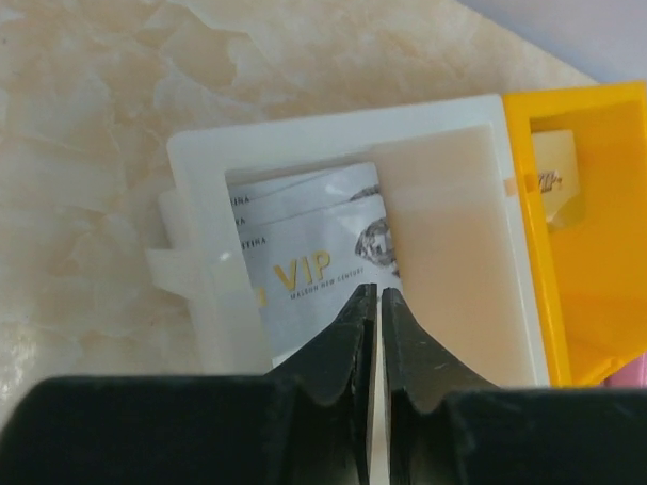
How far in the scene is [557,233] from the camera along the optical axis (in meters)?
0.272

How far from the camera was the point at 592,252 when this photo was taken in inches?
10.20

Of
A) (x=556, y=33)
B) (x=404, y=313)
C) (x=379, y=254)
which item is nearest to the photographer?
(x=404, y=313)

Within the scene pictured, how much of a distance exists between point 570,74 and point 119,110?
297 mm

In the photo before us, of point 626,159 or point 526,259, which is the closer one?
point 526,259

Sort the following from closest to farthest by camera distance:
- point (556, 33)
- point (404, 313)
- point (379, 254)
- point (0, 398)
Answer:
point (404, 313)
point (0, 398)
point (379, 254)
point (556, 33)

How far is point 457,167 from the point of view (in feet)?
0.575

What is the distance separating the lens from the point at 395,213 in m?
0.218

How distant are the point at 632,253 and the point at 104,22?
0.901ft

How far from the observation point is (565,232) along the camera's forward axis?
268 millimetres

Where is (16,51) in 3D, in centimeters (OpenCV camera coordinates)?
(-10.0, -6.3, 16.3)

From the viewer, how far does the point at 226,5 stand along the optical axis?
0.195m

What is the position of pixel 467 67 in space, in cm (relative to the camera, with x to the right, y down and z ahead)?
(8.5, -10.3, 26.3)

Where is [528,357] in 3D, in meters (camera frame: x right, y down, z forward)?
(0.083, 0.047, 0.178)

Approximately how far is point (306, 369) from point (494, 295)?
0.125 meters

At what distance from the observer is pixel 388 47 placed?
0.235 metres

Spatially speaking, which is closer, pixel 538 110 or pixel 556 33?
pixel 538 110

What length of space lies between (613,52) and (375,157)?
21.9 centimetres

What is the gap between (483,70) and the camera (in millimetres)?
269

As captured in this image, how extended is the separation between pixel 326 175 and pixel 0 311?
126 millimetres

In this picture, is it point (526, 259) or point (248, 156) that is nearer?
point (248, 156)

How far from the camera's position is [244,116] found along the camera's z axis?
200 mm

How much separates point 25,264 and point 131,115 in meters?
0.063
